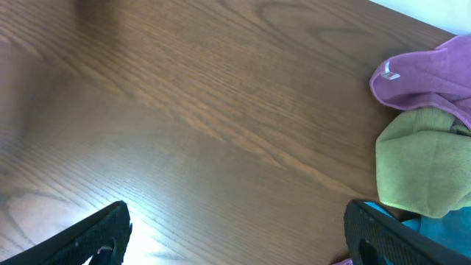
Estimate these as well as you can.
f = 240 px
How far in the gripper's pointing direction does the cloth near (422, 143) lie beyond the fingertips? Around 23.9 cm to go.
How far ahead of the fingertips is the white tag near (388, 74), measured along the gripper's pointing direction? 32.1 cm from the fingertips.
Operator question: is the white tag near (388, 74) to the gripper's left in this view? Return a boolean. False
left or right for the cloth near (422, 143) I'd say right.
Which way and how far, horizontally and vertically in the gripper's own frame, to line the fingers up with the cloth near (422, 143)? Shift 27.7 cm right and 8.9 cm down.
